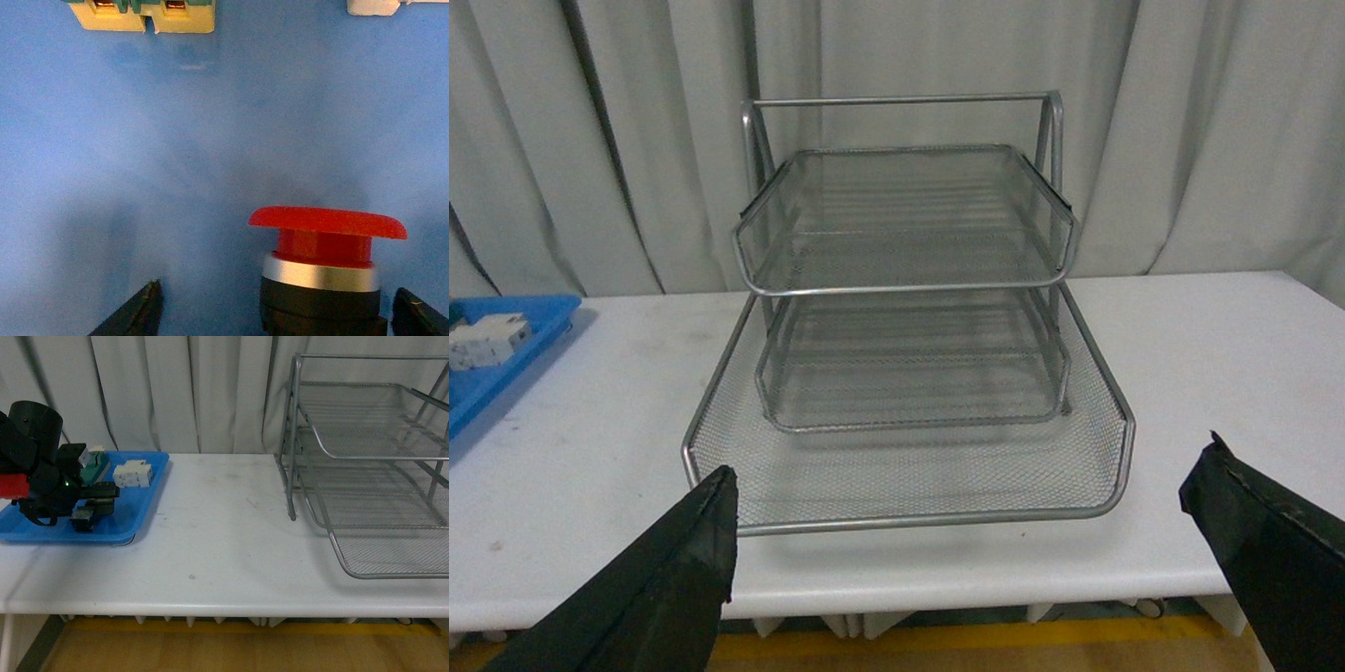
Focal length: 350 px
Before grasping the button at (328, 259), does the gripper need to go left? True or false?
false

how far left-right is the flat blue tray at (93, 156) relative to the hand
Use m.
0.057 m to the left

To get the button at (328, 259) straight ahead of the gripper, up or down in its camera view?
up

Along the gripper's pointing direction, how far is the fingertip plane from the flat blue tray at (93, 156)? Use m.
0.030 m

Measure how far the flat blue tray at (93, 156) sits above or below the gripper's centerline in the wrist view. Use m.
0.029 m up

